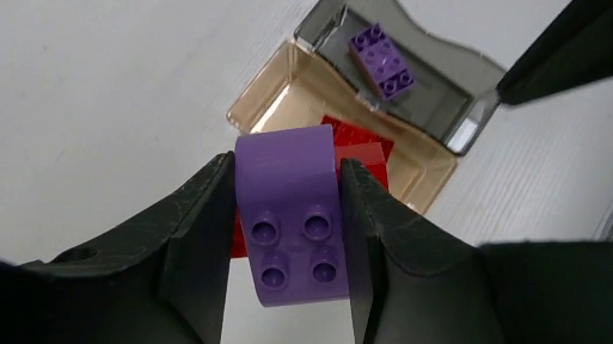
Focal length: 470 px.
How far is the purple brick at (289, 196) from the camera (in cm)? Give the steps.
True size: about 5.8 cm
Edges: (287, 130), (294, 304)
Size in the image = sqrt((294 - 287)^2 + (304 - 130)^2) = 174 px
Depth = focal length * true size / size in the image = 470 * 5.8 / 174 = 15.7 cm
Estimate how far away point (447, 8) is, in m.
0.437
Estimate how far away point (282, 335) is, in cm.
37.9
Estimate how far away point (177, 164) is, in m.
0.401
